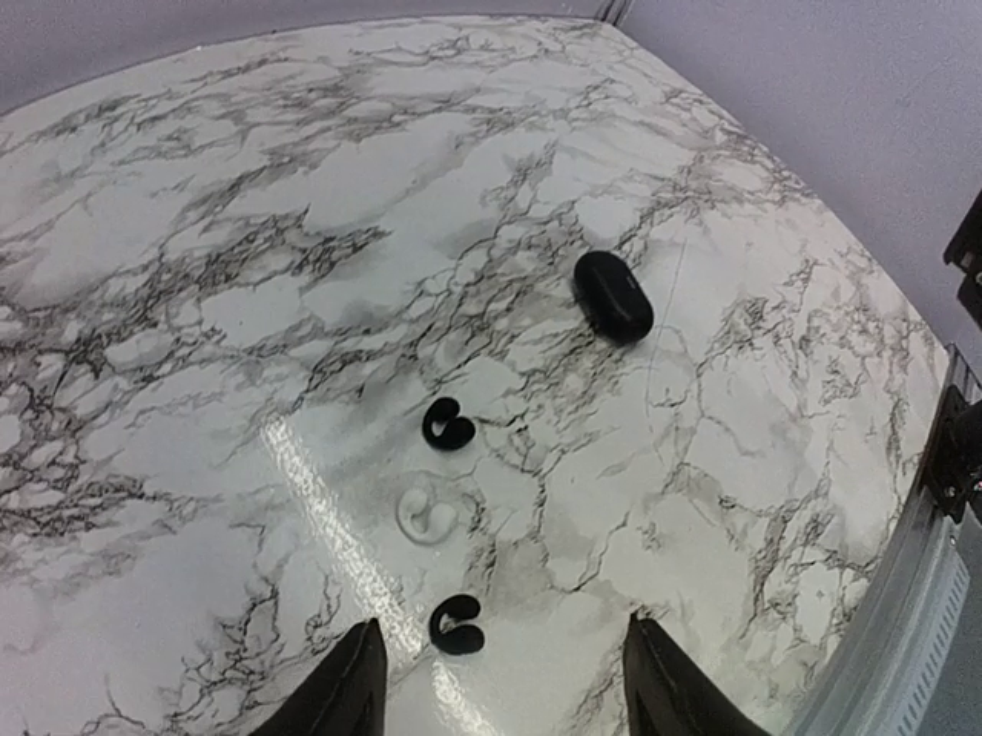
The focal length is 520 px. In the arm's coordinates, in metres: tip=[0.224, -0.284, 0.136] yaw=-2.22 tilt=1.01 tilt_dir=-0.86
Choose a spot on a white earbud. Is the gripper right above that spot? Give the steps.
White earbud: pixel (427, 522)
Spot straight below the gripper: (414, 653)
Offset right in the picture ≈ 0.003 m
Offset up in the picture ≈ 0.060 m
Picture right, in the arm's axes = (cos(yaw), sin(yaw)) = (cos(-2.22), sin(-2.22)) = (-0.605, -0.797)
Picture up, in the arm's axes = (-sin(yaw), cos(yaw)) = (0.797, -0.605)
Move = offset right × picture right + offset up × picture up = 0.003 × (-0.605, -0.797) + 0.060 × (0.797, -0.605) = (0.046, -0.039) m
Goal = tip + move = (0.224, -0.284) + (0.046, -0.039) = (0.270, -0.323) m
Length of the move = √(0.046² + (-0.039)²) = 0.060 m
Lined up (within 0.02 m)? 0.060 ≥ 0.02, so no
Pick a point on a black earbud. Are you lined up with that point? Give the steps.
Black earbud: pixel (462, 640)
Spot straight below the gripper: (414, 653)
Offset right in the picture ≈ 0.019 m
Offset up in the picture ≈ 0.007 m
Picture right, in the arm's axes = (cos(yaw), sin(yaw)) = (cos(-2.22), sin(-2.22)) = (-0.605, -0.797)
Picture up, in the arm's axes = (-sin(yaw), cos(yaw)) = (0.797, -0.605)
Move = offset right × picture right + offset up × picture up = 0.019 × (-0.605, -0.797) + 0.007 × (0.797, -0.605) = (-0.006, -0.019) m
Goal = tip + move = (0.224, -0.284) + (-0.006, -0.019) = (0.218, -0.303) m
Length of the move = √((-0.006)² + (-0.019)²) = 0.01992 m
Lined up (within 0.02 m)? 0.01992 < 0.02, so yes
